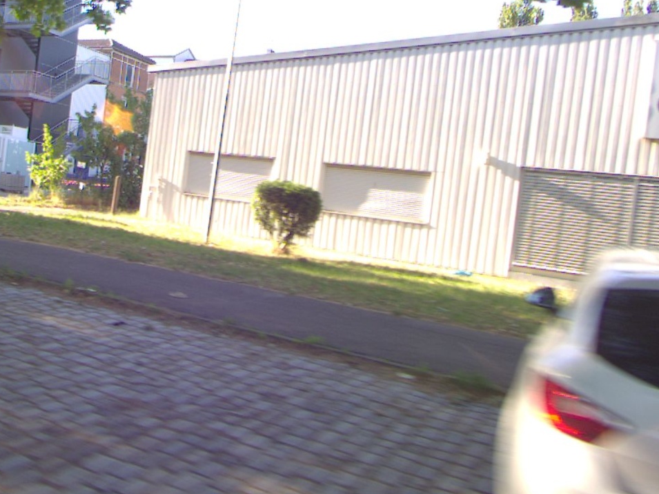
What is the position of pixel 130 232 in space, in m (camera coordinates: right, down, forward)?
(-4.50, -0.29, 14.96)

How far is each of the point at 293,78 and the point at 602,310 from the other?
1716 centimetres

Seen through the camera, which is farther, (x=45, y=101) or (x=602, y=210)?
(x=45, y=101)

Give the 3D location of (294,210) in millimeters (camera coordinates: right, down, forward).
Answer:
(-740, -746, 14260)

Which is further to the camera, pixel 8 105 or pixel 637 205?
pixel 8 105

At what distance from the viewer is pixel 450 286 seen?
12.4 meters

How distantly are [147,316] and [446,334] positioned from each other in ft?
11.2

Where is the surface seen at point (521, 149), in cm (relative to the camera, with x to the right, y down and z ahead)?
(446, -226, 1710)

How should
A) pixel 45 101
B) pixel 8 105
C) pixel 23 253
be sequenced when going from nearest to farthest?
1. pixel 23 253
2. pixel 45 101
3. pixel 8 105

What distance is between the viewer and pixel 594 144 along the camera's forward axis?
1657cm

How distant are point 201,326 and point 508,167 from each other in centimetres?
1189

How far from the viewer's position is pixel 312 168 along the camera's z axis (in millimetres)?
19093

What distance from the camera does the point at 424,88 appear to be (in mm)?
17940

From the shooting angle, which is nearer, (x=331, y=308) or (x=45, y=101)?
(x=331, y=308)

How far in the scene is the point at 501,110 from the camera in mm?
17259

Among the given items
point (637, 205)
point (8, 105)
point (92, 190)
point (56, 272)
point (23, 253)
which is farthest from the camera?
point (8, 105)

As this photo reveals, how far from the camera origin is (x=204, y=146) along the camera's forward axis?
20.3 metres

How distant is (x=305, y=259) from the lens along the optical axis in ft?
45.1

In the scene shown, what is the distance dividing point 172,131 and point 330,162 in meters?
5.39

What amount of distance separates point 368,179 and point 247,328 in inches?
471

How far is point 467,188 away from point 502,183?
805 millimetres

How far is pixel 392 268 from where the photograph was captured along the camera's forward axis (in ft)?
48.8

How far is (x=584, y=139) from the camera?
54.6 ft
